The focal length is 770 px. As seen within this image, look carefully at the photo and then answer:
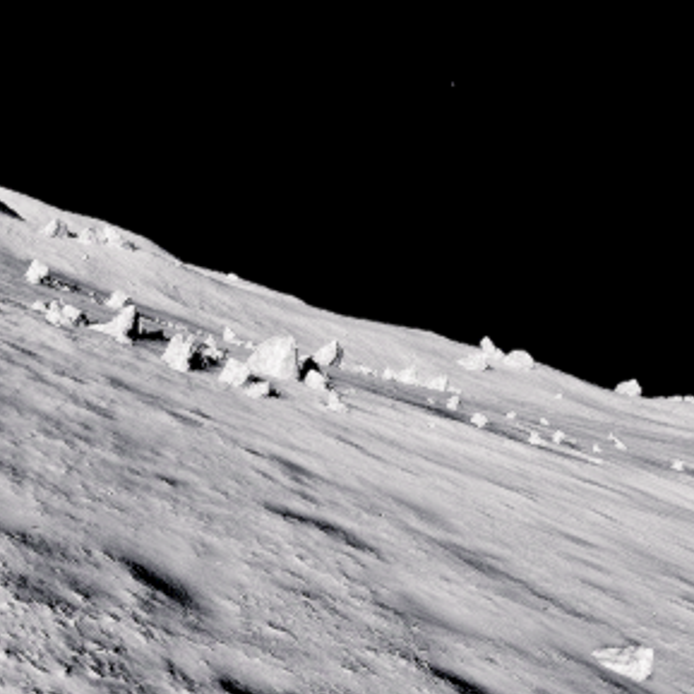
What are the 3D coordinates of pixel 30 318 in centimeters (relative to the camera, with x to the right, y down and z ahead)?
(-843, -73, 1914)

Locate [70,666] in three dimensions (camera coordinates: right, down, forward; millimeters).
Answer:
(-1596, 1830, 4290)

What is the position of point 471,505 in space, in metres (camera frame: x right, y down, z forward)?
(1.78, 2.42, 12.68)

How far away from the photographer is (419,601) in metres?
7.59

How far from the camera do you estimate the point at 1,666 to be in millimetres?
4011

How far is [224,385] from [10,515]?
35.8ft

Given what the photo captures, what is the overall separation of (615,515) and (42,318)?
14308 mm

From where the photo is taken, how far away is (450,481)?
1393 cm

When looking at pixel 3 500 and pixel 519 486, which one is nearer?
pixel 3 500

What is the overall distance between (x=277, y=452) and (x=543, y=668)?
565 cm

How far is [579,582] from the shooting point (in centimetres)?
1033

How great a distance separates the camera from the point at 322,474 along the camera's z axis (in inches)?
452

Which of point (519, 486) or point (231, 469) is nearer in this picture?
point (231, 469)

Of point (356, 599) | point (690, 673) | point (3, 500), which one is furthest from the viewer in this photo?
point (690, 673)

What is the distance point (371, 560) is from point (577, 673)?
2.07m

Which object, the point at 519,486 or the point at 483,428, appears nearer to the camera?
the point at 519,486

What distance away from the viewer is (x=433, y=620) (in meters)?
7.23

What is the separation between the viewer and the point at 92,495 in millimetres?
7251

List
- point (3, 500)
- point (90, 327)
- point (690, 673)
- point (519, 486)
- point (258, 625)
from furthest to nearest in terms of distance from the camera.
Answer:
point (90, 327) > point (519, 486) > point (690, 673) > point (3, 500) > point (258, 625)

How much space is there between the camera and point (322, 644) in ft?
19.4

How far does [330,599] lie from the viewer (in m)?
6.85

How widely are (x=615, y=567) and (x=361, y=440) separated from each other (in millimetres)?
4970

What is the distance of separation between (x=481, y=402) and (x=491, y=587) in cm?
2238
